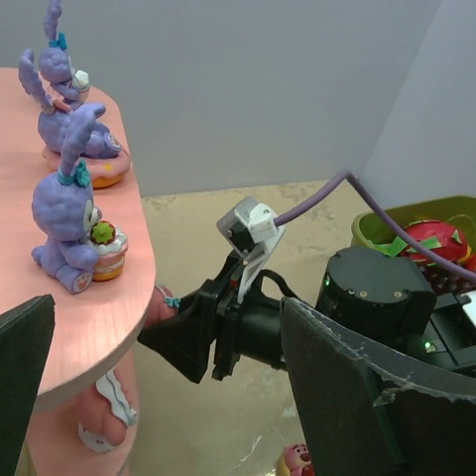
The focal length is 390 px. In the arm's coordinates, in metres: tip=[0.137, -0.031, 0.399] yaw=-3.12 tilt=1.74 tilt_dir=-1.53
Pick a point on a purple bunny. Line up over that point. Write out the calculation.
Purple bunny: pixel (64, 212)
Where the gripper would land: (157, 368)
Offset right in the picture: about -0.047 m
Offset up in the picture: about 0.042 m
Picture right, in the arm's axes = (cos(yaw), sin(yaw)) = (cos(-3.12), sin(-3.12)) = (-1.000, -0.022)
Picture up, in the arm's axes = (-sin(yaw), cos(yaw)) = (0.022, -1.000)
Move = offset right * picture right + offset up * picture up = -0.047 * (-1.000, -0.022) + 0.042 * (0.022, -1.000) = (0.048, -0.041) m
Goal = tip + move = (0.137, -0.031) + (0.048, -0.041) = (0.185, -0.072) m
Length of the move = sqrt(0.048^2 + (-0.041)^2) = 0.063 m
Lined up already (within 0.02 m)? 0.063 >= 0.02, so no
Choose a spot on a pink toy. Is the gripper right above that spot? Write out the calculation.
Pink toy: pixel (296, 453)
Where the gripper would land: (157, 368)
Offset right in the picture: about 0.187 m
Offset up in the picture: about 0.101 m, after correcting for the viewing angle (in raw pixels, the point is below the landing spot)
Picture right, in the arm's axes = (cos(yaw), sin(yaw)) = (cos(-3.12), sin(-3.12)) = (-1.000, -0.022)
Picture up, in the arm's axes = (-sin(yaw), cos(yaw)) = (0.022, -1.000)
Move = offset right * picture right + offset up * picture up = 0.187 * (-1.000, -0.022) + 0.101 * (0.022, -1.000) = (-0.185, -0.105) m
Goal = tip + move = (0.137, -0.031) + (-0.185, -0.105) = (-0.048, -0.136) m
Length of the move = sqrt((-0.185)^2 + (-0.105)^2) = 0.213 m
Lined up (within 0.02 m)? 0.213 >= 0.02, so no
